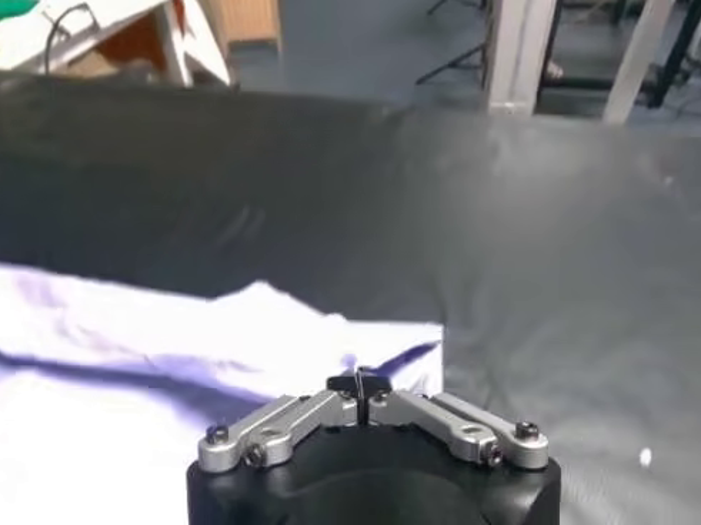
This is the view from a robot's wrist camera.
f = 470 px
Question: Quick one: depth of the surface at (180, 254) in centimetres? Leave out the unit.
Answer: 36.0

Question: Compute the depth of the surface at (534, 395) in camera coordinates. (in centimetres) Leave out the unit.
Answer: 27.1

Question: the depth at the surface at (688, 226) in centimetres? Leave out the unit.
Answer: 35.4

Question: Guess how far the surface at (557, 133) is from the lens. (in centimetres) Leave out the unit.
Answer: 43.8

Question: Let me know the depth of the surface at (39, 422). (in centimetres) Leave out the unit.
Answer: 26.7

Question: what depth is the surface at (319, 368) at
(in centimetres) Leave out the unit.
Answer: 28.8

Question: From this vantage point, how far off is the surface at (29, 384) in centimetres? Leave out the unit.
Answer: 28.4

